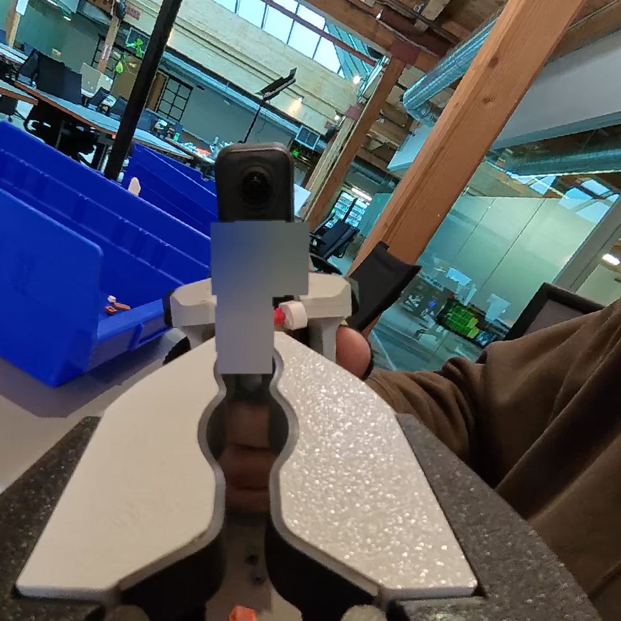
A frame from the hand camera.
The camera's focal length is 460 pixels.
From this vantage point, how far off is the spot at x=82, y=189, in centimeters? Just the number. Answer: 45
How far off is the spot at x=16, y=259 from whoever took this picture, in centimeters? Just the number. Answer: 25
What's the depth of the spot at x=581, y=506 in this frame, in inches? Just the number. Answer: 11
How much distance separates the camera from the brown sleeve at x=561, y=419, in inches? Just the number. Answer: 13
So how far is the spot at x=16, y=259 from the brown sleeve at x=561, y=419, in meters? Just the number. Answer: 0.36
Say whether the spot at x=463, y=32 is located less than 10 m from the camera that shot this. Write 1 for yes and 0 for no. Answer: 1
